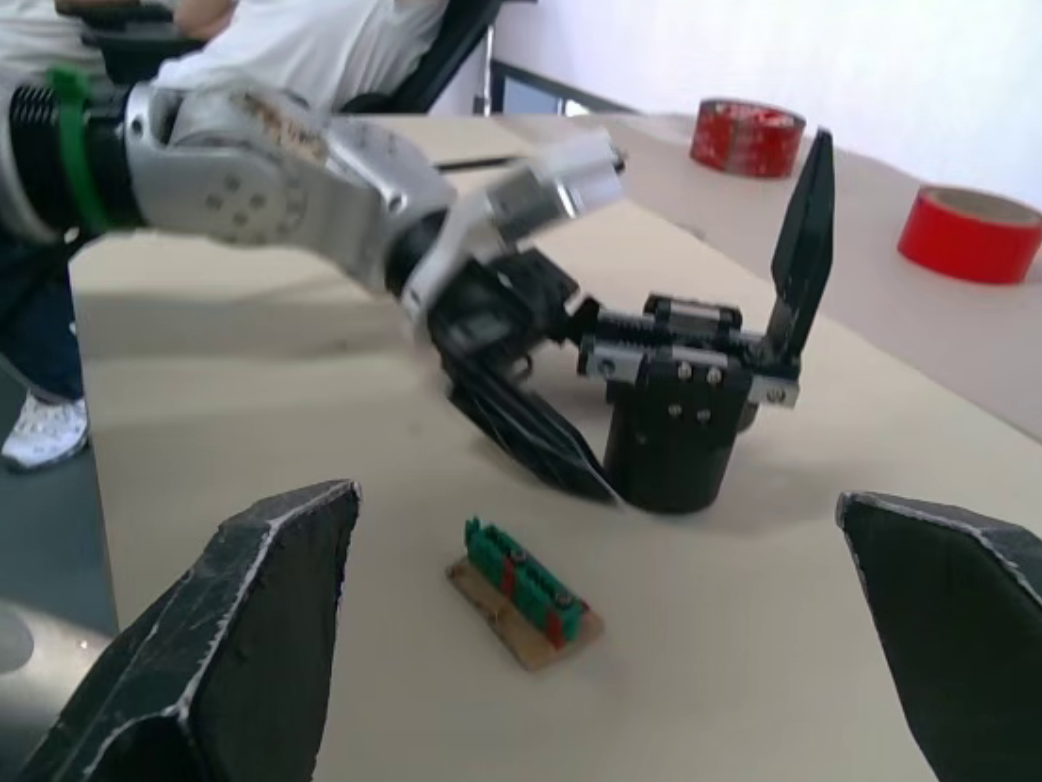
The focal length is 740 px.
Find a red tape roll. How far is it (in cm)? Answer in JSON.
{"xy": [975, 236], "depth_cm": 52.8}
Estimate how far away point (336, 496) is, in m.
0.095
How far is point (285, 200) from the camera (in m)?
0.297
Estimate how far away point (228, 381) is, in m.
0.313
